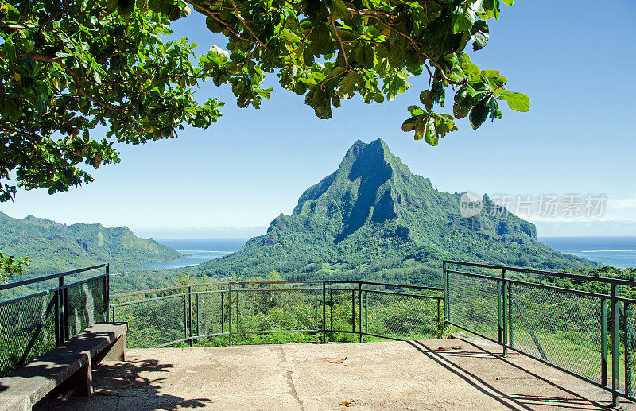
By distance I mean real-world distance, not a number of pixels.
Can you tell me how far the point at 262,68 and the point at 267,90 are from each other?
66 cm

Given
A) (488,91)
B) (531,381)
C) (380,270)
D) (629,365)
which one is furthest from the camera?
(380,270)

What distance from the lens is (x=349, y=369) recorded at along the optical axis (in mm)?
4535

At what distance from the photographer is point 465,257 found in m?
71.8

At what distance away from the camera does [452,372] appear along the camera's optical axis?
4.37 metres

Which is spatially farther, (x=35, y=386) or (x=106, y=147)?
(x=106, y=147)

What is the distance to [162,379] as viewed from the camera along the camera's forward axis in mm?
4199

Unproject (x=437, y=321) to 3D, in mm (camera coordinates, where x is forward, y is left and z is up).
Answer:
(6199, -1972, -1913)

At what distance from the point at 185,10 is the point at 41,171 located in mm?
5859

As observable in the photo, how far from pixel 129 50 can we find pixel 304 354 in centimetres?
433

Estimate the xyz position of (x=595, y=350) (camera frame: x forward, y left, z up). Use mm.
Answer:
(3629, -2681, -1396)

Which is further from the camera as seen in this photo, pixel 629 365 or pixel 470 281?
pixel 470 281

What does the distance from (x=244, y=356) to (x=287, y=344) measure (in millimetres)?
820

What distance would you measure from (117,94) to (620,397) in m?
6.26

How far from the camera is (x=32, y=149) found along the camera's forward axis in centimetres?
661

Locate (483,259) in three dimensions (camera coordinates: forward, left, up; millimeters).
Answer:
(72500, -31955, -10422)

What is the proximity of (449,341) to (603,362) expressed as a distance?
2302 mm

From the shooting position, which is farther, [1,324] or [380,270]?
[380,270]

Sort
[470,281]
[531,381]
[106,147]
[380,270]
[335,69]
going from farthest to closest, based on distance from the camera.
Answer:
[380,270] > [106,147] > [470,281] > [531,381] > [335,69]

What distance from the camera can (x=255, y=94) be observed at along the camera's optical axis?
379cm

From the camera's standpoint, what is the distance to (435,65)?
2.43m

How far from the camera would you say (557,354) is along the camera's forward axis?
4.07 metres

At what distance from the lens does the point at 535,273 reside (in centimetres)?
435
